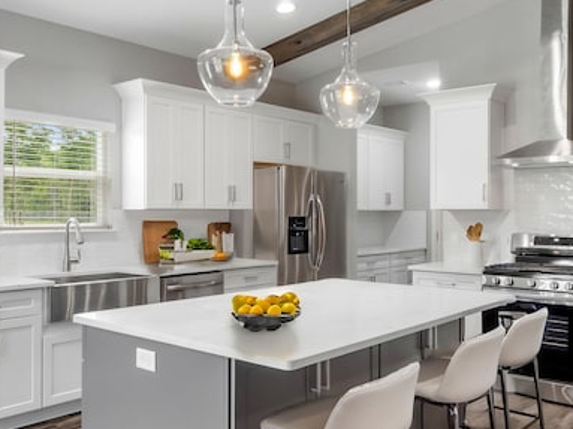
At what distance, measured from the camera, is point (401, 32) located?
5790 mm

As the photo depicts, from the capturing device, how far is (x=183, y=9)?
4.77m

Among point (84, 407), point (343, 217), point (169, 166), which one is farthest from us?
point (343, 217)

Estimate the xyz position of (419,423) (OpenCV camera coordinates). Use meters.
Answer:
(0.69, 1.08, 3.13)

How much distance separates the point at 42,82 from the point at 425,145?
4822mm

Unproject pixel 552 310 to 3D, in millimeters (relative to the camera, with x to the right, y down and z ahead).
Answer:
(1926, 691, 4336)

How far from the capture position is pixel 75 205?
4.90 meters

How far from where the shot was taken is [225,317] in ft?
8.91

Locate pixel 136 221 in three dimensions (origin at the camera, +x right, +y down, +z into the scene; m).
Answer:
(-1.28, 0.06, 5.24)

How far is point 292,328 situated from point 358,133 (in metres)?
4.75

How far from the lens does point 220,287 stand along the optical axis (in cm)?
510

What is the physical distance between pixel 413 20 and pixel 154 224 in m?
2.99

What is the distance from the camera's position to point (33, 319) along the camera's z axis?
12.9ft

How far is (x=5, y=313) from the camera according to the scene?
149 inches

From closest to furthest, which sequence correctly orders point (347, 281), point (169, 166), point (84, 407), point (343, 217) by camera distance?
1. point (84, 407)
2. point (347, 281)
3. point (169, 166)
4. point (343, 217)

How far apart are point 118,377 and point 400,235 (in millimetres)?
5880

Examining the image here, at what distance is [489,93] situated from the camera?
4998mm

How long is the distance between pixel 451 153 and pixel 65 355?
136 inches

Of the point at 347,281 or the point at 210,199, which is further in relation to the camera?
the point at 210,199

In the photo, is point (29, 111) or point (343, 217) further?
point (343, 217)

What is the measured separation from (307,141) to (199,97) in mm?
1627

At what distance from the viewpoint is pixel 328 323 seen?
2586 mm

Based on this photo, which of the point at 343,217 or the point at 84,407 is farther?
the point at 343,217
